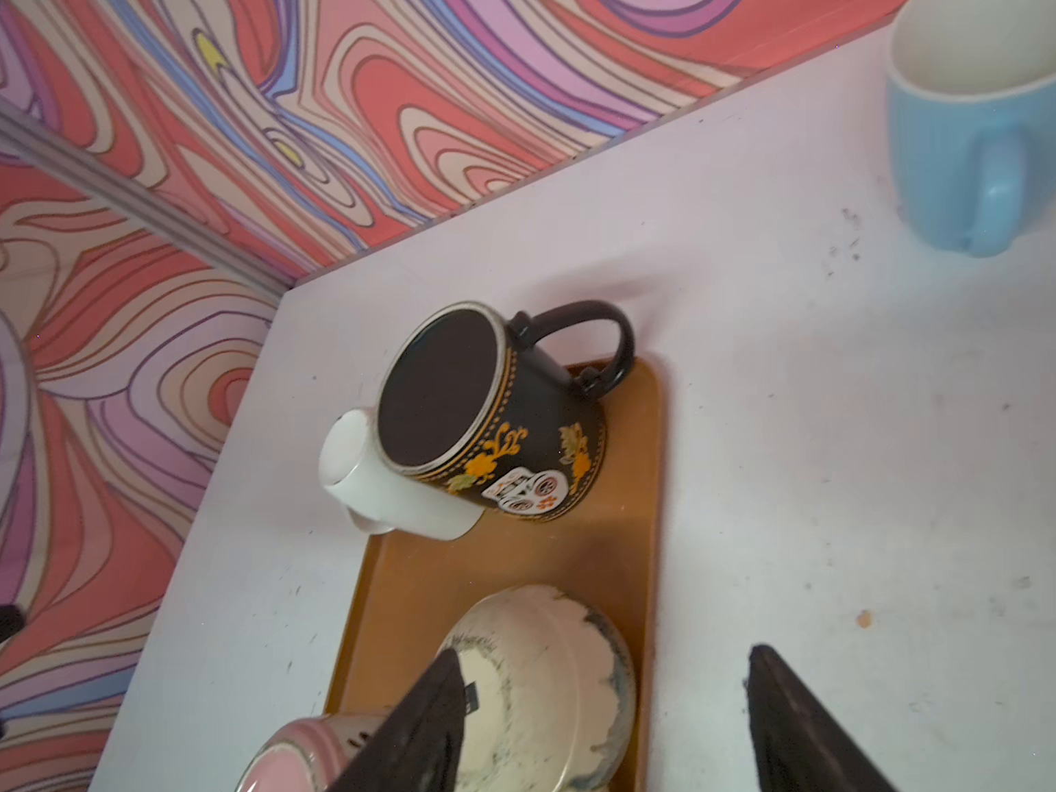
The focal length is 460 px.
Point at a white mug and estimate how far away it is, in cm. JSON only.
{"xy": [388, 501], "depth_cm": 30.4}
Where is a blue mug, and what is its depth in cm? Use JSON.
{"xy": [959, 121], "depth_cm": 18.0}
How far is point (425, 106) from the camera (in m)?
0.485
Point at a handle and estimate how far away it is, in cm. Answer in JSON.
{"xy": [996, 227], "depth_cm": 17.8}
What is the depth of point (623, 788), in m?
0.238
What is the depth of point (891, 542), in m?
0.222
